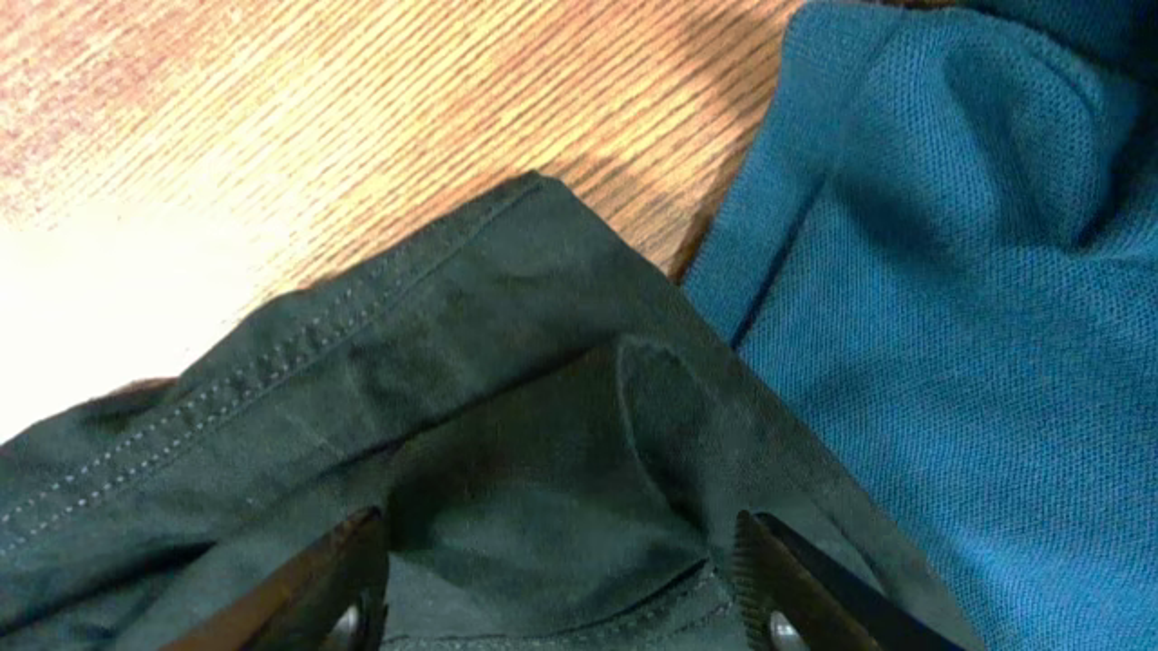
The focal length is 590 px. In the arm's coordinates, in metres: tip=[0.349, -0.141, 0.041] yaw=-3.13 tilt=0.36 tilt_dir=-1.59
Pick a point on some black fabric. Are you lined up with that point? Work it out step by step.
Black fabric: pixel (493, 389)
Going straight down, the gripper lands at: (572, 503)
Error right in the picture ≈ -0.017 m
Error up in the picture ≈ 0.019 m
Picture right, in the arm's axes = (cos(yaw), sin(yaw)) = (cos(-3.13), sin(-3.13)) = (-1.000, -0.012)
Picture up, in the arm's axes = (-sin(yaw), cos(yaw)) = (0.012, -1.000)
Move = error right × picture right + error up × picture up = -0.017 × (-1.000, -0.012) + 0.019 × (0.012, -1.000) = (0.017, -0.019) m
Goal = tip + move = (0.349, -0.141) + (0.017, -0.019) = (0.366, -0.160) m
Distance to move = √(0.017² + (-0.019)²) = 0.025 m
Lined up (within 0.02 m)? 0.025 ≥ 0.02, so no
